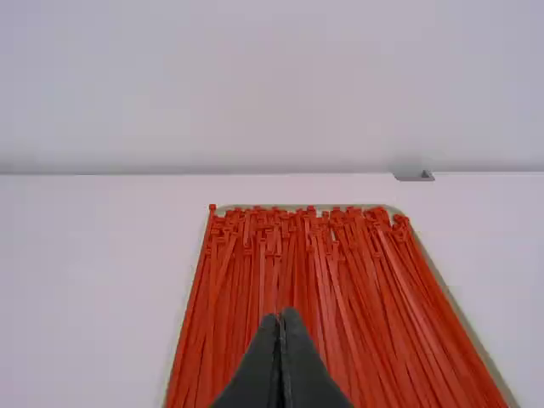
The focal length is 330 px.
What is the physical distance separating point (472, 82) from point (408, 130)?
119 mm

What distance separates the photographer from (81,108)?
0.520 meters

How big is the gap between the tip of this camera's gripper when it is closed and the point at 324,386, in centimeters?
3.9

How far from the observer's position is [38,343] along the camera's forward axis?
29.0 cm

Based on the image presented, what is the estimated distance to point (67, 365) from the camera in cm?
27.4

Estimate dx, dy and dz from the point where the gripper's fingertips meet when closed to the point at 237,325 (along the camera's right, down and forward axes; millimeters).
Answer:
(-38, 73, 206)

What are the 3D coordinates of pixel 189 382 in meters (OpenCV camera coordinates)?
(-0.070, 0.136, 0.257)

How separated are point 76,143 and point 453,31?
0.618 meters

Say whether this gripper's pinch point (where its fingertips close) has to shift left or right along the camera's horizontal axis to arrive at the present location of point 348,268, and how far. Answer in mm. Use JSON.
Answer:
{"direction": "right", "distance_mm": 75}

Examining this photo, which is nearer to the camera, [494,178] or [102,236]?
[102,236]

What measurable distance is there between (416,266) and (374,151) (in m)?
0.275

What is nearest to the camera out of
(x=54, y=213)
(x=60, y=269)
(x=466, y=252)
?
(x=60, y=269)

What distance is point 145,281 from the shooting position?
354mm

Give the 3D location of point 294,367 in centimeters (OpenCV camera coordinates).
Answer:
(0.3, 3.0, 6.3)

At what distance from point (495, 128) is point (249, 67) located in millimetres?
435

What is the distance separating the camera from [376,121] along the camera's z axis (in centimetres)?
55.6

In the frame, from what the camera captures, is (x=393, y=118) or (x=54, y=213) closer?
(x=54, y=213)

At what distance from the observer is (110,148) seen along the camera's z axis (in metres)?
0.558

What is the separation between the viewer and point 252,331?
295 mm

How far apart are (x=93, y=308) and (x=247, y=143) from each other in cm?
34.6

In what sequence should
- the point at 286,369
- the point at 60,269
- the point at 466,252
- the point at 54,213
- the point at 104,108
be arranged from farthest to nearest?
the point at 104,108, the point at 54,213, the point at 466,252, the point at 60,269, the point at 286,369

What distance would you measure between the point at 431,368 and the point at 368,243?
157 millimetres

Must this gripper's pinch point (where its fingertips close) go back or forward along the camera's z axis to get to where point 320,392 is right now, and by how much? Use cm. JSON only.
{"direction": "back", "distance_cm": 4.0}

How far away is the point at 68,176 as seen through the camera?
1.801ft

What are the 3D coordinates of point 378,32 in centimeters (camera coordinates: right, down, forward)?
(14.6, -25.7, 48.4)

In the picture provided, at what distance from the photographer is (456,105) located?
547mm

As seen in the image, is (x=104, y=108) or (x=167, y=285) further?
(x=104, y=108)
